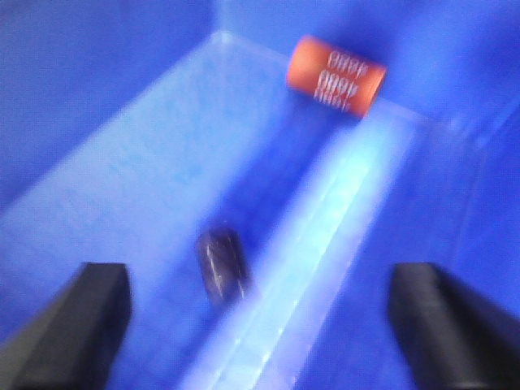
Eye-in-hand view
Prompt: Determine the length of the small dark cylindrical capacitor.
Response: 5.8 cm

Prompt: Could you tell me the width of the small dark cylindrical capacitor?
Response: 3.3 cm

Prompt: What distance separates the small dark cylindrical capacitor from the blue bin?
Response: 12.9 cm

